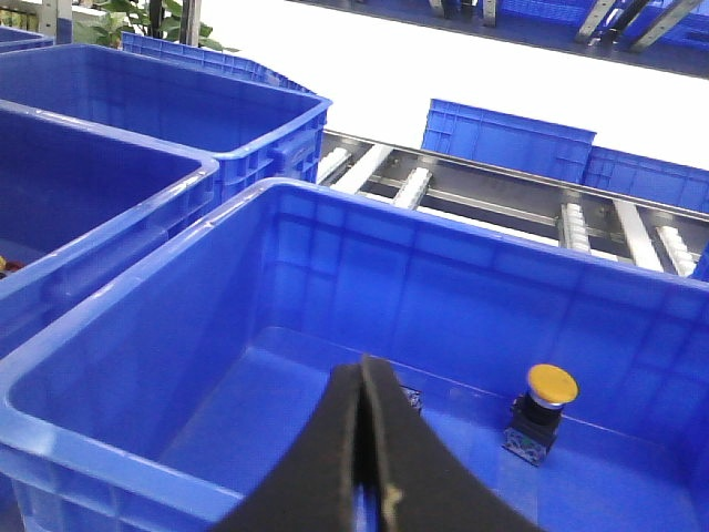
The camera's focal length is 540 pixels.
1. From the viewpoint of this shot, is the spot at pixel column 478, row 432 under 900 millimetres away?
Yes
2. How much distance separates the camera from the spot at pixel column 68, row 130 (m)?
That's 0.500 metres.
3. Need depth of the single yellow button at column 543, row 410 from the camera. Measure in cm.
Roughly 40.8 centimetres from the viewpoint.
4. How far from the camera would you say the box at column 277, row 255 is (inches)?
The box at column 277, row 255 sits about 19.3 inches away.
